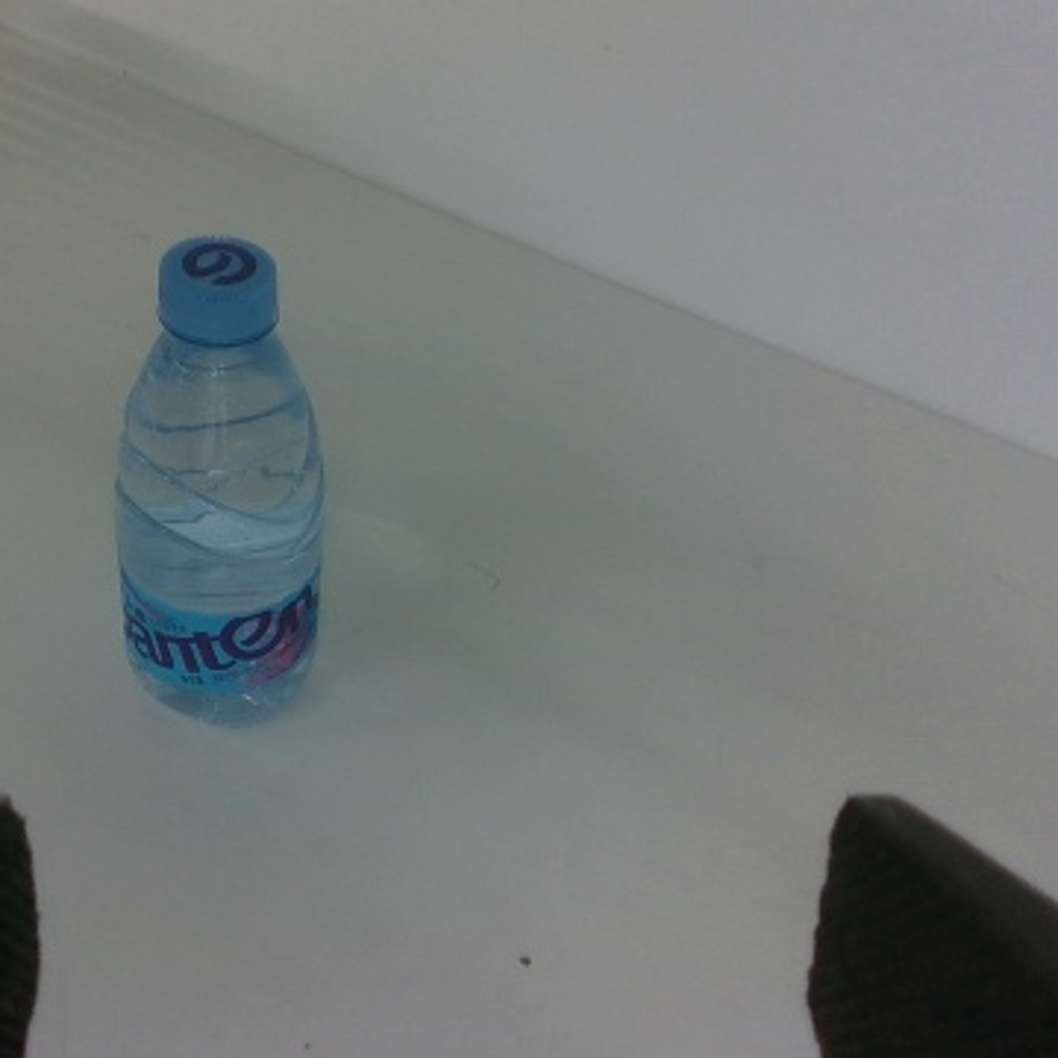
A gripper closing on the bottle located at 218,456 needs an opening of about 2.4 inches.
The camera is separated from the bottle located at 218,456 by 15.0 inches.
